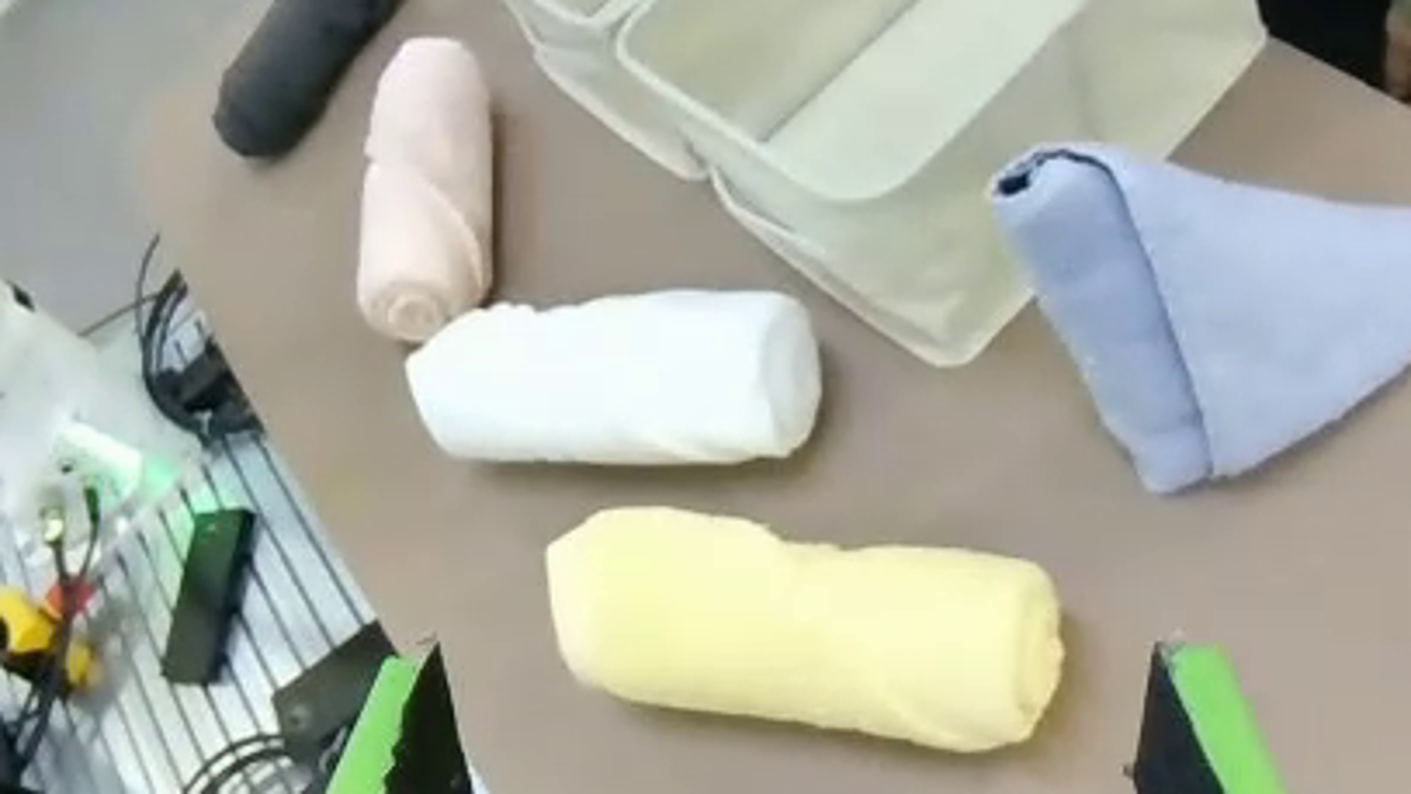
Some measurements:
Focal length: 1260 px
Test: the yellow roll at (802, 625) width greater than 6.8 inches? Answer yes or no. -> no
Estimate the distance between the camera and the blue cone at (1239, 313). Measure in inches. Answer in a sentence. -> The distance between the lens and the blue cone at (1239, 313) is 19.0 inches.
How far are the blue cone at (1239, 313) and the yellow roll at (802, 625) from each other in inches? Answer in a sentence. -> Taking depth into account, the blue cone at (1239, 313) and the yellow roll at (802, 625) are 8.7 inches apart.
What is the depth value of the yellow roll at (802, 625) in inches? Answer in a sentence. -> Along the camera's viewing axis, the yellow roll at (802, 625) is 20.4 inches out.
